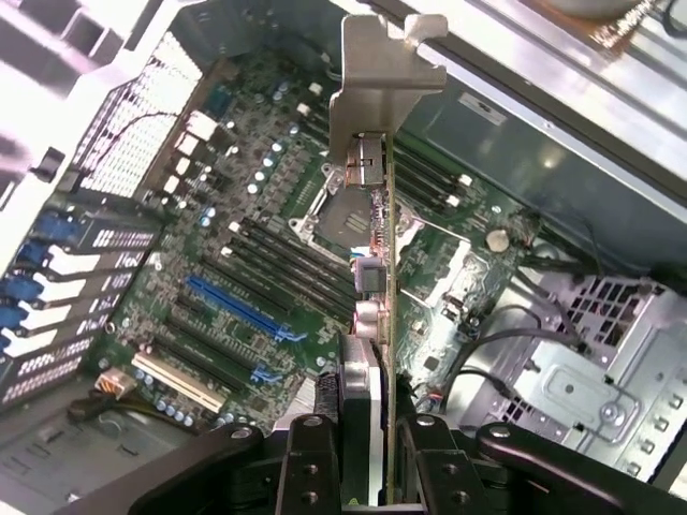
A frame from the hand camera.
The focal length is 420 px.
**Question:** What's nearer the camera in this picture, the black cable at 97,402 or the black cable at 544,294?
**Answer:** black cable at 97,402

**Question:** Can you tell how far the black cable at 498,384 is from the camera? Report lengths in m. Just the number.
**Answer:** 0.382

